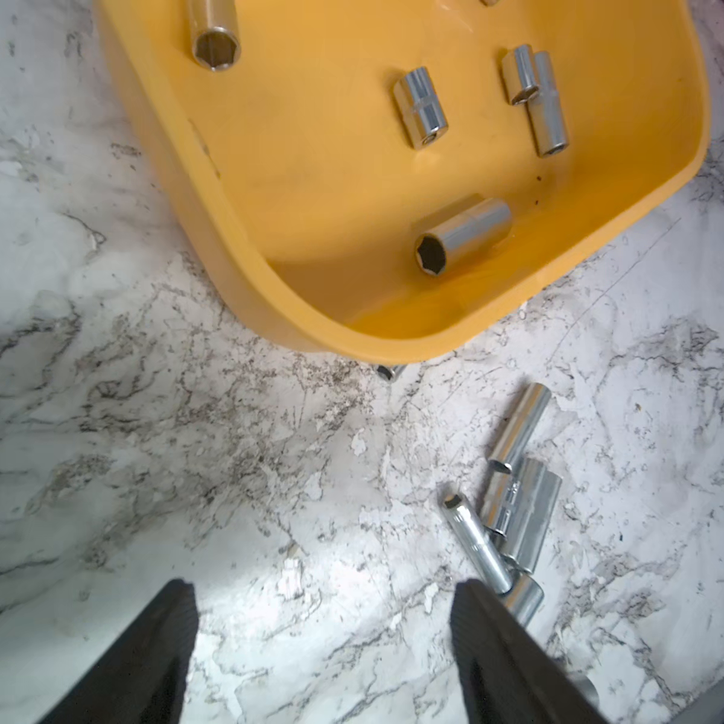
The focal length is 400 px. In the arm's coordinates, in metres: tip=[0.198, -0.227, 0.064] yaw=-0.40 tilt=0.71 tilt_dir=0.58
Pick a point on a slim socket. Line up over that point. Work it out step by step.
Slim socket: at (543, 107)
Going straight down, the gripper lands at: (249, 535)
Error right in the image ≈ 0.149 m
Error up in the image ≈ 0.188 m
Image right, in the arm's axes = (cos(yaw), sin(yaw)) = (cos(-0.40), sin(-0.40)) = (0.921, -0.389)
Image up, in the arm's axes = (-sin(yaw), cos(yaw)) = (0.389, 0.921)
Move = error right * image right + error up * image up = 0.149 * (0.921, -0.389) + 0.188 * (0.389, 0.921) = (0.210, 0.115) m
Goal = tip + move = (0.198, -0.227) + (0.210, 0.115) = (0.408, -0.112) m
Length of the move = sqrt(0.210^2 + 0.115^2) = 0.239 m
Lined up before moving (within 0.02 m)? 0.239 >= 0.02, so no
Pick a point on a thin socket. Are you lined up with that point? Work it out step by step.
Thin socket: at (479, 227)
Going straight down, the gripper lands at: (249, 535)
Error right in the image ≈ 0.093 m
Error up in the image ≈ 0.114 m
Image right, in the arm's axes = (cos(yaw), sin(yaw)) = (cos(-0.40), sin(-0.40)) = (0.921, -0.389)
Image up, in the arm's axes = (-sin(yaw), cos(yaw)) = (0.389, 0.921)
Move = error right * image right + error up * image up = 0.093 * (0.921, -0.389) + 0.114 * (0.389, 0.921) = (0.130, 0.069) m
Goal = tip + move = (0.198, -0.227) + (0.130, 0.069) = (0.328, -0.158) m
Length of the move = sqrt(0.130^2 + 0.069^2) = 0.147 m
Lined up (within 0.02 m)? 0.147 >= 0.02, so no
